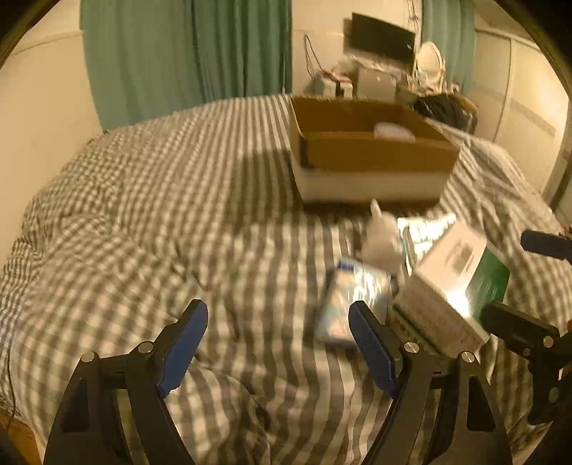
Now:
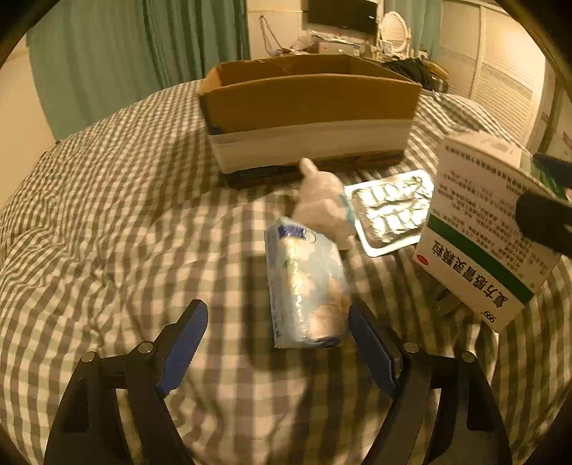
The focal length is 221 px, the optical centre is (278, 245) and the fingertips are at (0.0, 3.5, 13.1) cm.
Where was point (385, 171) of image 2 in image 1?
[423, 211]
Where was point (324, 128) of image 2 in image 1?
[387, 177]
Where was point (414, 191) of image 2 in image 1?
[446, 234]
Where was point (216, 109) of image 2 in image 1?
[313, 152]
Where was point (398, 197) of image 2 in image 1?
[436, 237]
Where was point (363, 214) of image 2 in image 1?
[410, 247]
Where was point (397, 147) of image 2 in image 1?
[435, 195]
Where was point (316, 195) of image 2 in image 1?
[383, 235]
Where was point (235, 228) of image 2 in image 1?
[318, 249]
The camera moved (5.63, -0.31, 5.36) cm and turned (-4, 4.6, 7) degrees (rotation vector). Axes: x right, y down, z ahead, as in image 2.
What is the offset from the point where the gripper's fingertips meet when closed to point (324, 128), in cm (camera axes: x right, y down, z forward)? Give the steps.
In image 1: (387, 177)
Lens distortion: too large to triangulate
Depth by eye ≈ 17.6 cm
Right of the camera ≈ 4.2 cm
Down from the camera ≈ -10.6 cm
From the fingertips = (right, down, depth) − fingertips = (4.2, -10.6, 17.6) − (0.0, 3.5, 13.1) = (4.2, -14.1, 4.5) cm
Between the fingers? no
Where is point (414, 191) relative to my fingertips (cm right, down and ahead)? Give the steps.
In image 1: (446, 234)
Lens distortion: large, but it mostly cancels out here
With the camera's turn undone = (446, 234) rotated by (4, -4.6, -7) degrees = (418, 201)
Disparity in y = 201 − 191 = 10 px
Pixels from centre = 201 − 245 = -44 px
Depth = (focal length × move down − pixels from centre × move ahead) / disparity = (221 × (-0.31) − (-44) × 5.36) / 10 = (-68.51 − (-235.84)) / 10 = 167.33 / 10 = 16.7 cm
Right of the camera ≈ 12.2 cm
Down from the camera ≈ -4.9 cm
From the fingertips = (right, down, depth) − fingertips = (12.2, -4.9, 16.7) − (0.0, 3.5, 13.1) = (12.2, -8.4, 3.6) cm
Between the fingers? no
